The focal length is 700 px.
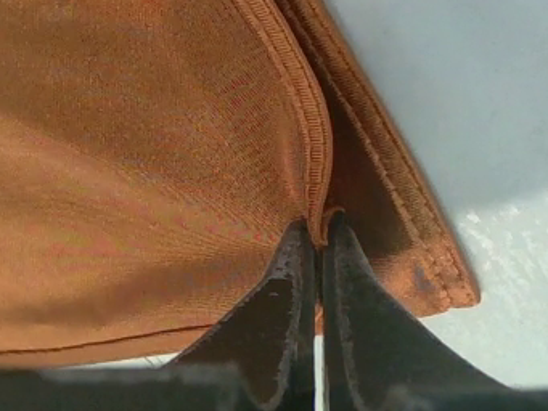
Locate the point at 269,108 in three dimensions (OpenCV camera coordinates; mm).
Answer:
(-1, -19, 136)

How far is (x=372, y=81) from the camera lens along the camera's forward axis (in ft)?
0.411

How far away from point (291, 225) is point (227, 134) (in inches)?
0.92

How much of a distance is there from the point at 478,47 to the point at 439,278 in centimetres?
5.4

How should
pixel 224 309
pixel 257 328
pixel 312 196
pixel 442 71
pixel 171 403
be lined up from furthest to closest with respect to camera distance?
pixel 224 309 > pixel 312 196 > pixel 442 71 > pixel 257 328 > pixel 171 403

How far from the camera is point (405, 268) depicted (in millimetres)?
149

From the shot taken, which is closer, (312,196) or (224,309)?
(312,196)

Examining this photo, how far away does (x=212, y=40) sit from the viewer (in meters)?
0.132

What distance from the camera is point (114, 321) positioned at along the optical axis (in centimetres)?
21.0

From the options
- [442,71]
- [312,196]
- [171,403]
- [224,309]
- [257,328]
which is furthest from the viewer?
[224,309]

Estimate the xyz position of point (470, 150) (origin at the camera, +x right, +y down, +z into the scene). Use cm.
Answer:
(3.7, -1.0, 12.6)

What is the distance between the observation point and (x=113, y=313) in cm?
20.7

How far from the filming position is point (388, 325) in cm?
9.2

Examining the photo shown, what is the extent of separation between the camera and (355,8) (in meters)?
0.118

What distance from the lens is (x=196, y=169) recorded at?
15.4 cm

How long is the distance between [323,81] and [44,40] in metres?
0.064

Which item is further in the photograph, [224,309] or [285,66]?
[224,309]

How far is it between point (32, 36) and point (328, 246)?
79mm

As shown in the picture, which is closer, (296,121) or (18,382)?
(18,382)

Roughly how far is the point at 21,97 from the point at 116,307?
0.069 meters

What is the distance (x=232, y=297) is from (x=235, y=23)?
0.249ft

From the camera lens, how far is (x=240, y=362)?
0.081 meters

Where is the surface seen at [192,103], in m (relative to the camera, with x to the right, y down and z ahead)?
(-0.017, -0.021, 0.143)
